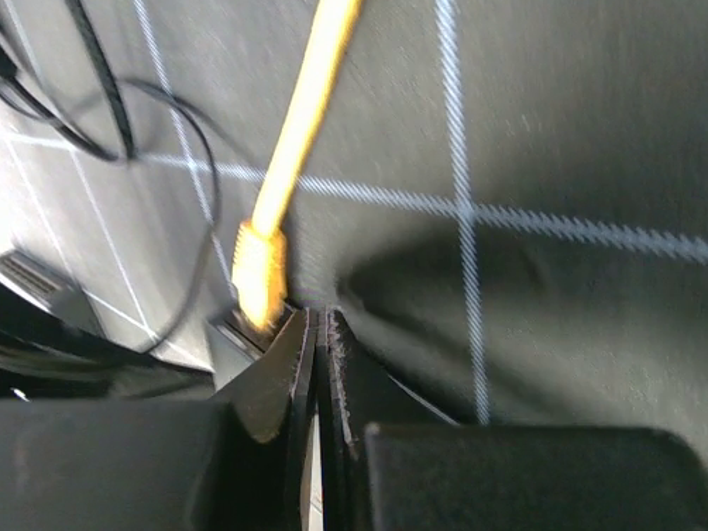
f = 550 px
Query: how far pixel (136, 88) from pixel (483, 286)
(in inches) No need to be exact. Don't use digits.
Result: Five inches
Query: I'd like the distance from the camera to pixel (339, 388). (in inches) No need to be exact. Don't use digits.
Result: Four inches
Query: Can you estimate how far pixel (202, 247) is from pixel (578, 317)? (in inches) No need to be exact. Don't use digits.
Result: Six inches
Query: Compared with pixel (529, 252), is pixel (136, 88) farther from the camera?
Result: Yes
Query: Between pixel (202, 247) and pixel (578, 317), which is nearer the lens?
Result: Pixel (578, 317)
Query: Distance, pixel (529, 252) to pixel (339, 388)? (in inches) No need to be exact. Don't use digits.
Result: Two inches
Query: What distance is pixel (611, 399) from the camera at? (in inches) No need to be exact. Don't use digits.
Result: Four inches
